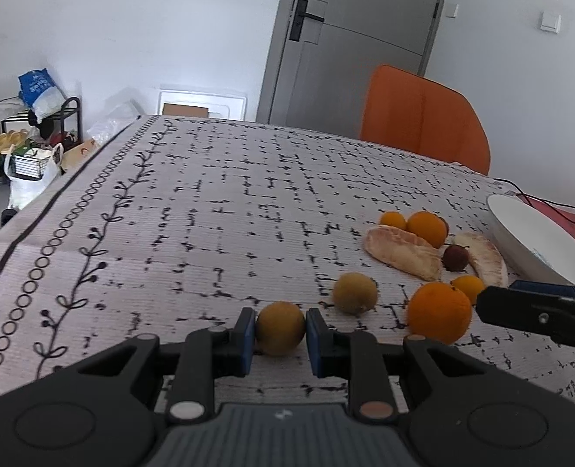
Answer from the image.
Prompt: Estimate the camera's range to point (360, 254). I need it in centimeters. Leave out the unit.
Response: 25.5

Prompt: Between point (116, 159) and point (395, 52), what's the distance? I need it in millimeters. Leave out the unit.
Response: 1730

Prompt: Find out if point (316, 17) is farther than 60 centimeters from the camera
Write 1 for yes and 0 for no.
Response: 1

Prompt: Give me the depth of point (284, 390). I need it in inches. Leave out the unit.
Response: 5.6

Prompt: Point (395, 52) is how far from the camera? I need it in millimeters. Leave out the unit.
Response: 1528

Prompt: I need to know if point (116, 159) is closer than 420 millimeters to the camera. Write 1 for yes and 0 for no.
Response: 1

